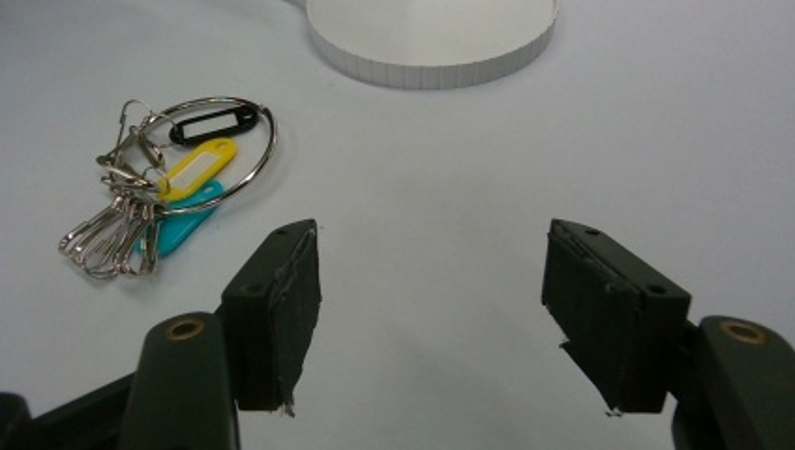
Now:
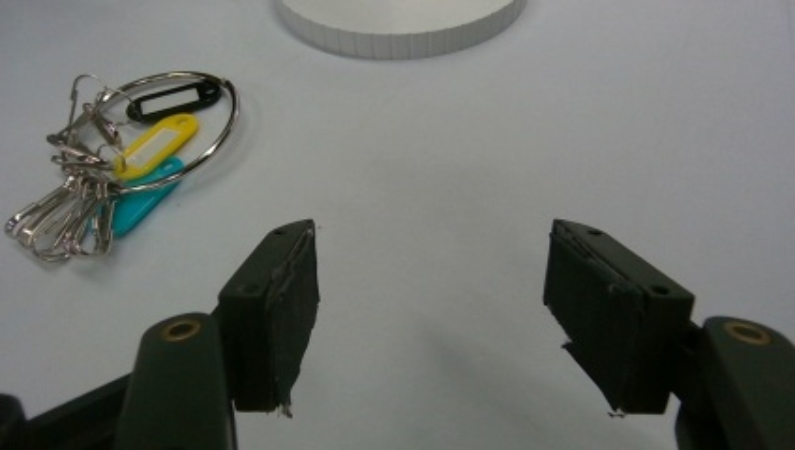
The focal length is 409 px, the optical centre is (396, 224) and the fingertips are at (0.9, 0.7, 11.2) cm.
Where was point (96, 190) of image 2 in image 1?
[143, 211]
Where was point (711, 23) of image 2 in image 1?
[736, 55]
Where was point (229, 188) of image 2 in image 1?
[266, 212]
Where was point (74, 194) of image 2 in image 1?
[121, 214]
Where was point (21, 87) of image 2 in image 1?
[73, 109]
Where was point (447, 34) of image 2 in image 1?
[476, 67]
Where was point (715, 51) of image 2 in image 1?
[740, 83]
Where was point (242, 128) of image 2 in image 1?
[279, 155]
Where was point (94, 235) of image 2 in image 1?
[142, 255]
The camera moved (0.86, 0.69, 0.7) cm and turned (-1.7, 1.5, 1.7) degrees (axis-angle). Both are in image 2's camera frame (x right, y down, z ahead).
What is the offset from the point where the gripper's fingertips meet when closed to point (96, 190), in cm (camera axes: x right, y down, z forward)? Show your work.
Match in image 1: (143, 211)
Lens distortion: small
With the camera's turn undone = (143, 211) rotated by (1.7, -1.5, -1.7) degrees = (127, 206)
Disparity in x = 127 − 96 = 31 px
Pixels from centre = 127 − 396 = -269 px
Depth = (focal length × move right − pixels from centre × move ahead) ÷ disparity = (409 × 0.86 − (-269) × 0.7) ÷ 31 = (351.74 − (-188.3)) ÷ 31 = 540.04 ÷ 31 = 17.4 cm
Right of the camera = (x − centre x) × depth ÷ focal length = (96 − 396) × 17.4 ÷ 409 = -12.8 cm
Down from the camera = (y − centre y) × depth ÷ focal length = (190 − 224) × 17.4 ÷ 409 = -1.4 cm
Offset = (right, down, depth) − fingertips = (-12.8, -1.4, 17.4) − (0.9, 0.7, 11.2) = (-13.7, -2.1, 6.2) cm
Between the fingers? no
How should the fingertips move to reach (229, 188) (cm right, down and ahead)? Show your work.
Match in image 1: (266, 212)
Lens distortion: small
With the camera's turn undone = (266, 212) rotated by (1.7, -1.5, -1.7) degrees = (253, 204)
Disparity in x = 253 − 229 = 24 px
Pixels from centre = 253 − 396 = -143 px
Depth = (focal length × move right − pixels from centre × move ahead) ÷ disparity = (409 × 0.86 − (-143) × 0.7) ÷ 24 = (351.74 − (-100.1)) ÷ 24 = 451.84 ÷ 24 = 18.8 cm
Right of the camera = (x − centre x) × depth ÷ focal length = (229 − 396) × 18.8 ÷ 409 = -7.7 cm
Down from the camera = (y − centre y) × depth ÷ focal length = (188 − 224) × 18.8 ÷ 409 = -1.7 cm
Offset = (right, down, depth) − fingertips = (-7.7, -1.7, 18.8) − (0.9, 0.7, 11.2) = (-8.6, -2.4, 7.6) cm
Between the fingers? no
